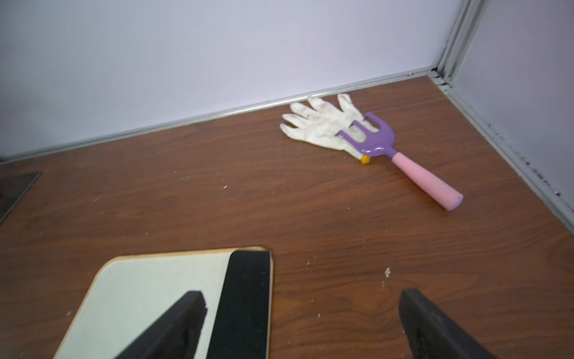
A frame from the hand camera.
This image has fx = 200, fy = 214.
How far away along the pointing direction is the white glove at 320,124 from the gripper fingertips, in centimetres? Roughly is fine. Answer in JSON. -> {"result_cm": 36}
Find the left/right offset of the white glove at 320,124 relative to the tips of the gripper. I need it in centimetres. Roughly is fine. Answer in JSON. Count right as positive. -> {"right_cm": 5}
